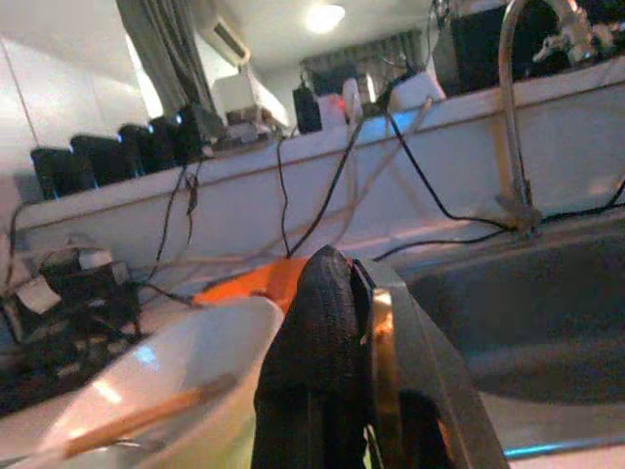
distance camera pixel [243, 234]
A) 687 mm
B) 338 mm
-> A) 687 mm
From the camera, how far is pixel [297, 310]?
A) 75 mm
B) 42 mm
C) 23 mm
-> A) 75 mm
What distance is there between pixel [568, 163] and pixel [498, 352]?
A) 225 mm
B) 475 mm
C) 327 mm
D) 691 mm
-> C) 327 mm
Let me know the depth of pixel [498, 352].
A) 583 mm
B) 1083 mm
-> A) 583 mm
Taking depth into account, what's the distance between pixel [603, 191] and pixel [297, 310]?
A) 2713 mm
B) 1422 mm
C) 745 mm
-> C) 745 mm
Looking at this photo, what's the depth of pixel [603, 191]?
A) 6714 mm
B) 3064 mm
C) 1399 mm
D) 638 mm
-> D) 638 mm
